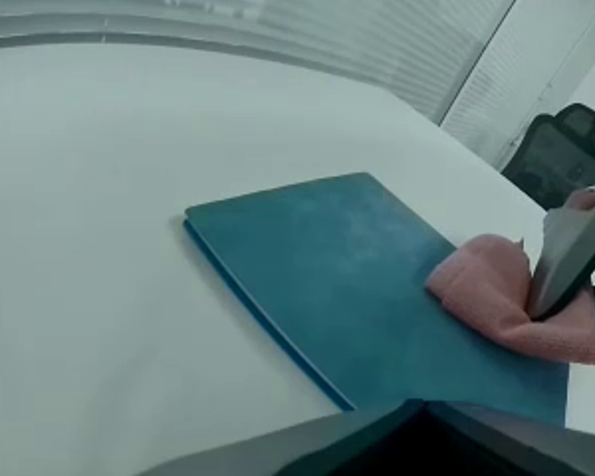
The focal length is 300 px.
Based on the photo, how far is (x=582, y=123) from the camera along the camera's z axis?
2.841 feet

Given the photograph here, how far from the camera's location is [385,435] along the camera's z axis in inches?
3.08

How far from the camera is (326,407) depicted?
0.110 m

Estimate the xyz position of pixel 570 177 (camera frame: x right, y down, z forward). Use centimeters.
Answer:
(114.8, -30.0, 93.0)

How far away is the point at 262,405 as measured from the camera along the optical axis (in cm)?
10.8

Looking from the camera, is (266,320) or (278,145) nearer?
(266,320)

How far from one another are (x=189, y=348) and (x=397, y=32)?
68.3 centimetres

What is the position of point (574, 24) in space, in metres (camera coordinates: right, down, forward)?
(1.262, -1.170, 0.908)

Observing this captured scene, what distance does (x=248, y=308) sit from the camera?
0.137 metres

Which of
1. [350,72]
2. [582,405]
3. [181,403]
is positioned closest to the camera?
[181,403]

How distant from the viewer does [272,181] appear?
0.218m

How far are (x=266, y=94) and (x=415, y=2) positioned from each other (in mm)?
447

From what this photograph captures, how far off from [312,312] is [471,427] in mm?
83

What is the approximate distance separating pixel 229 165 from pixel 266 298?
11.5 centimetres

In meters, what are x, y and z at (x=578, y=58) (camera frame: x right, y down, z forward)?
(1.737, -1.316, 1.260)

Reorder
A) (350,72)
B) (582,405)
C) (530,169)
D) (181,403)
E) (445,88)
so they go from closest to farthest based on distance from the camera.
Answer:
(181,403), (582,405), (350,72), (445,88), (530,169)

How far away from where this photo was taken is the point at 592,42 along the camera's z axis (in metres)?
1.208

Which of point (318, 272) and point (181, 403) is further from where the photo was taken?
point (318, 272)

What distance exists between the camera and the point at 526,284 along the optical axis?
148 mm

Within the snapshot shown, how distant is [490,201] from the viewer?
1.146 ft

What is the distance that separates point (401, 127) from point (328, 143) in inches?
8.33

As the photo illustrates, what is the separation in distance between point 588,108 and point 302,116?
1.384m
